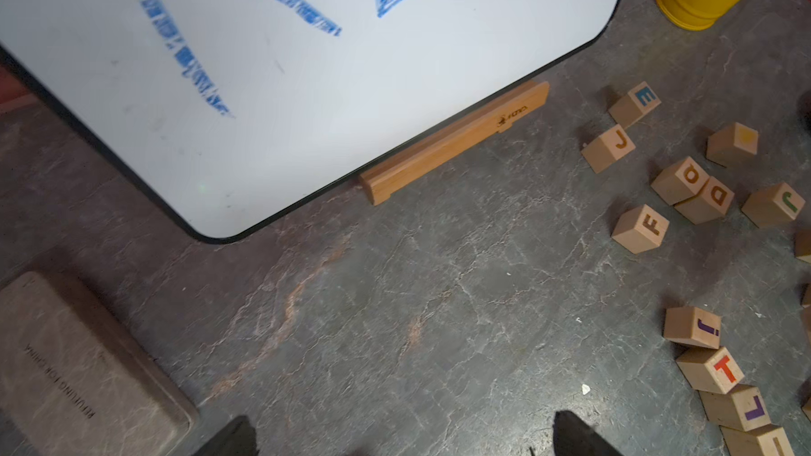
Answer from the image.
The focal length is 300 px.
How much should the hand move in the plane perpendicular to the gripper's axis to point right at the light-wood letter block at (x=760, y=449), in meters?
right by 0.309, down by 0.170
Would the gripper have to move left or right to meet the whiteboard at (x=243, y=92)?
left
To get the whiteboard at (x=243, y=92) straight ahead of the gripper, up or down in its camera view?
up
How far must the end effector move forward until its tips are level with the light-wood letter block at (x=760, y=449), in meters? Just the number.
0.101
